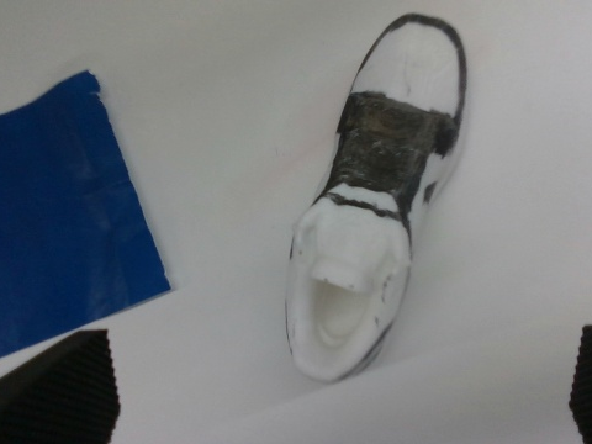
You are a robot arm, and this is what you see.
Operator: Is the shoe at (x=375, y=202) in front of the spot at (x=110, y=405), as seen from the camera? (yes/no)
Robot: no
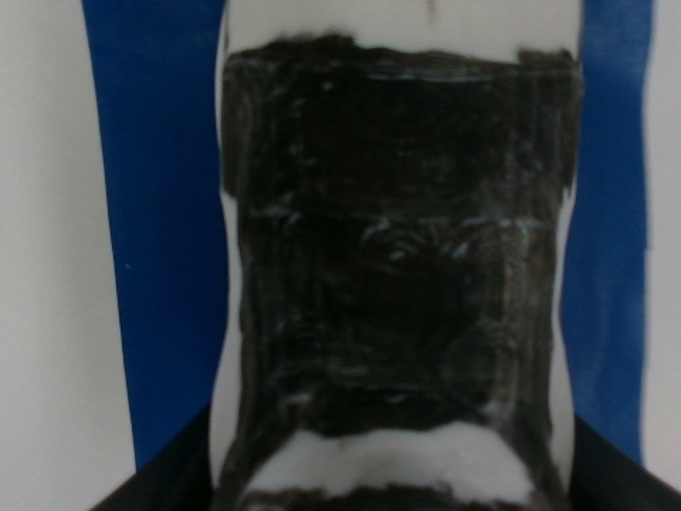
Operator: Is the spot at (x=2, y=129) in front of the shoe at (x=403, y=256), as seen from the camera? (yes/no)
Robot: no
